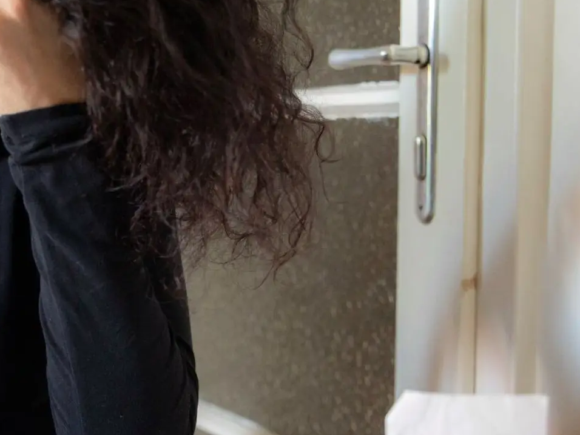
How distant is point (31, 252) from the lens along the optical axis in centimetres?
103

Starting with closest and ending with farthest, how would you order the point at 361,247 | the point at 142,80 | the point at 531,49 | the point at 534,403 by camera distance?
the point at 534,403
the point at 142,80
the point at 531,49
the point at 361,247

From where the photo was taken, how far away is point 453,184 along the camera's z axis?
1.19 metres

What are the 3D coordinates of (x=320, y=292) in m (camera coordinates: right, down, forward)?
(0.04, 0.10, 1.52)

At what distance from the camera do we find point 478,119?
1.17 meters

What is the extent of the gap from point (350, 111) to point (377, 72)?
7cm

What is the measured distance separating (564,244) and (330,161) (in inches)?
8.9

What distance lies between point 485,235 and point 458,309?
3.2 inches

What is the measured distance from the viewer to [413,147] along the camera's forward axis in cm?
126

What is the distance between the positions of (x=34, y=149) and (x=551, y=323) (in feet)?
1.78

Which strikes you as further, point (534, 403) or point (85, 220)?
point (85, 220)

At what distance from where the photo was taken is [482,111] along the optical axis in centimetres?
117

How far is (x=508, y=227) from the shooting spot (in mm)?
1132

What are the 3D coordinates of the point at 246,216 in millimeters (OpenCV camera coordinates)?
(-36, 0, 950)

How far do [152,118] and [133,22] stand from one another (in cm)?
7

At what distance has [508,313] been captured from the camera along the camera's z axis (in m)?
1.14

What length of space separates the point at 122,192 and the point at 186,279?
0.85 feet

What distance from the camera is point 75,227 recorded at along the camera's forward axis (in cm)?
83

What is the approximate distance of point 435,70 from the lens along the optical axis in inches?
47.8

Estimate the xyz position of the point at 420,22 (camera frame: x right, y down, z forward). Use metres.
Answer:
(0.13, -0.20, 1.25)

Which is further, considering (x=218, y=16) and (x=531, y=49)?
(x=531, y=49)

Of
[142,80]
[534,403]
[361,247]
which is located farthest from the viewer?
[361,247]
